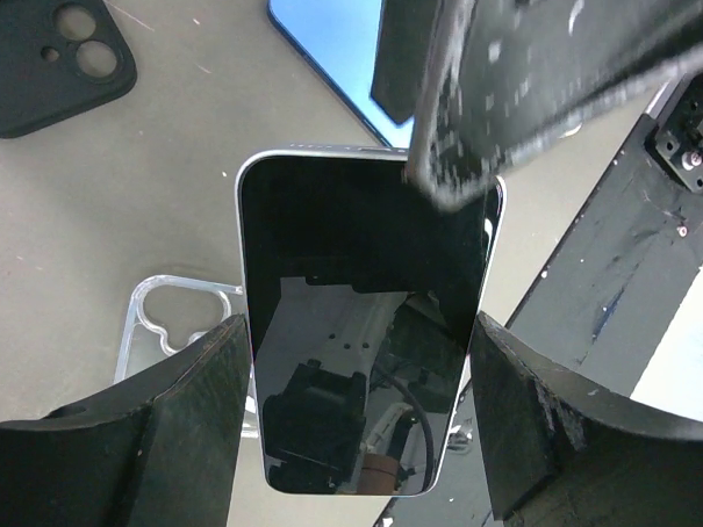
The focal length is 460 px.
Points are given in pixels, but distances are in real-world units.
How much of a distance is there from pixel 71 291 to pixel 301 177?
16.2 centimetres

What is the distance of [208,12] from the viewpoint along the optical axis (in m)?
0.234

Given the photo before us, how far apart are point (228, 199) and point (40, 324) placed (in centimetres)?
10.5

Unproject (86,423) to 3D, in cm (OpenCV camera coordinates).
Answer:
(-3.7, 2.3, 6.4)

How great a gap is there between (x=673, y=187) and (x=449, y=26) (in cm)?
35.5

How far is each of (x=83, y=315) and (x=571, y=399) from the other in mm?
217

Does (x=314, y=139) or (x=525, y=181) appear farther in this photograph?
(x=525, y=181)

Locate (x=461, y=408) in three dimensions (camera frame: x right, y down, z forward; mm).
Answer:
(69, 91, 282)

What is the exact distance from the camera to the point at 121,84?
214 millimetres

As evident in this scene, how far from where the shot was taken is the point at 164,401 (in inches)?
3.23

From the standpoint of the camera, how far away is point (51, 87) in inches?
8.04

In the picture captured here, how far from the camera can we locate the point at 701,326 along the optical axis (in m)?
0.349

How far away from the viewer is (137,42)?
8.81 inches

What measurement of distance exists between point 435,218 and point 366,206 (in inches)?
0.73

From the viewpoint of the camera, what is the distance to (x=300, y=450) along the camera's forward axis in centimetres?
15.9

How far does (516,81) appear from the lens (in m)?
0.071

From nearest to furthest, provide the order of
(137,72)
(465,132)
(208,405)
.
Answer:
1. (465,132)
2. (208,405)
3. (137,72)

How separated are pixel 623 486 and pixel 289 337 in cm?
9.5

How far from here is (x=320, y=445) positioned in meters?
0.158

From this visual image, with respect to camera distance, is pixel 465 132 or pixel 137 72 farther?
pixel 137 72

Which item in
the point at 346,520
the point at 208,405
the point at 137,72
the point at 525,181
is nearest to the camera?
the point at 208,405

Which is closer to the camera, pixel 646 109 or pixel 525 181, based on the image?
pixel 525 181

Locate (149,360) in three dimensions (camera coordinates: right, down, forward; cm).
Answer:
(-10.1, 4.8, 22.6)
